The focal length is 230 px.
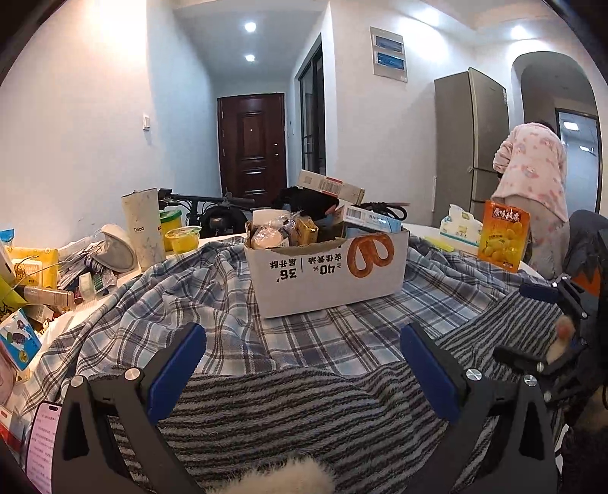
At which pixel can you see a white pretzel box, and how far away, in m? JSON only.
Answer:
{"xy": [334, 266], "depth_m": 0.283}

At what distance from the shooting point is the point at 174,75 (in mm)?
1257

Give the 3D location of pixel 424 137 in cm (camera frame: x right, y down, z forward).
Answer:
(101.8, -100.6, 159.8)

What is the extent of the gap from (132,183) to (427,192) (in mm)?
2176

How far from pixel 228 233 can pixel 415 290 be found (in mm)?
1101

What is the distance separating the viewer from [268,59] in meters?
2.456

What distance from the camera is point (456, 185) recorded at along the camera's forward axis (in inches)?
59.93

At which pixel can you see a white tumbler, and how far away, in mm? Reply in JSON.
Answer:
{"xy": [143, 228], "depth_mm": 380}

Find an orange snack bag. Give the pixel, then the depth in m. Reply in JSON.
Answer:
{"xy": [502, 239], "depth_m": 0.362}

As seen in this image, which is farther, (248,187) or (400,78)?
(248,187)

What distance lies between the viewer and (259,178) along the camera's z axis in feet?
13.211

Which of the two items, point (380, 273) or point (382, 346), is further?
point (380, 273)

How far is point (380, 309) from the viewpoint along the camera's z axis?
30.3cm

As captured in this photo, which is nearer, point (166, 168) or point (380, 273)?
point (380, 273)

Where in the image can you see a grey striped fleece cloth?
(289,410)

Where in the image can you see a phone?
(42, 437)

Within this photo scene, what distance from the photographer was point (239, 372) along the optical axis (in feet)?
0.652

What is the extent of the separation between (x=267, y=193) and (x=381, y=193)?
2819mm

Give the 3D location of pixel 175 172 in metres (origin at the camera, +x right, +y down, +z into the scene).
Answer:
(-1.045, -0.684, 1.608)

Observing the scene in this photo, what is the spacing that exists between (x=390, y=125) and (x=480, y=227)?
1.470 meters

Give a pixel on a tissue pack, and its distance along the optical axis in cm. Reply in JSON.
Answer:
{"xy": [460, 228], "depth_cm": 47.8}

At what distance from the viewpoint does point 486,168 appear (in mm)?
1276

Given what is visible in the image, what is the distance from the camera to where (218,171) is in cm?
368.4
